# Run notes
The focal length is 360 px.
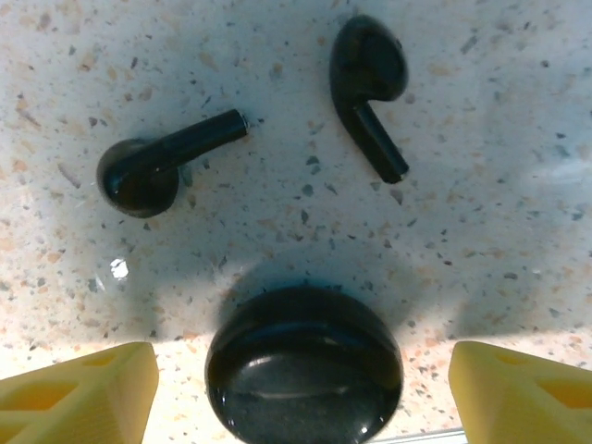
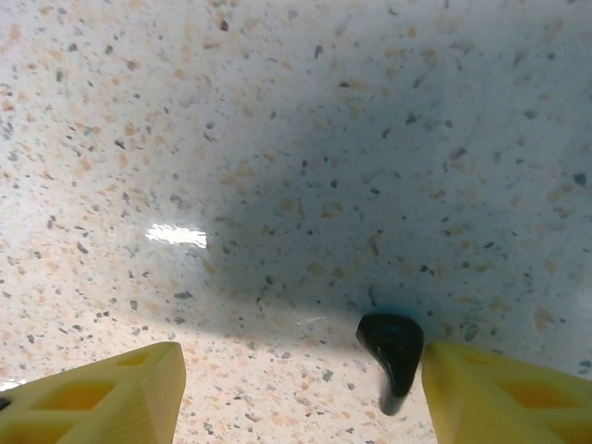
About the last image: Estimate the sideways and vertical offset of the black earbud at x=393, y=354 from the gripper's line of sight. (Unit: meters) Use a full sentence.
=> In its own frame, the gripper should go toward the black earbud at x=393, y=354 by 0.023 metres right and 0.004 metres up.
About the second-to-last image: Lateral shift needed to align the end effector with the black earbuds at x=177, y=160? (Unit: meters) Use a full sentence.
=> Taken left-right from the claw, the black earbuds at x=177, y=160 are located 0.024 metres left.
